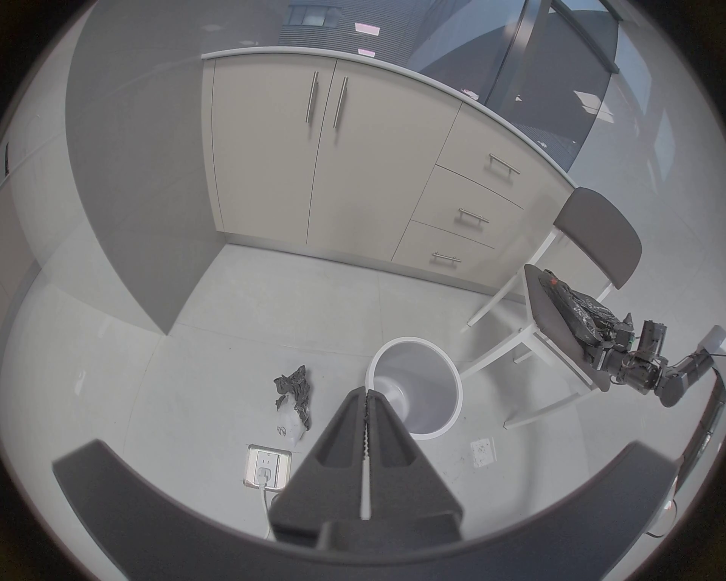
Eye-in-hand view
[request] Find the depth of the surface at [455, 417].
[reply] Around 0.351 m
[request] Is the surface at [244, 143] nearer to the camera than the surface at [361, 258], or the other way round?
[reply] The surface at [244, 143]
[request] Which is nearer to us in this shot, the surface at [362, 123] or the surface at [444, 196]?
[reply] The surface at [362, 123]
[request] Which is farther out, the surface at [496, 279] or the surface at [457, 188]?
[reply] The surface at [496, 279]
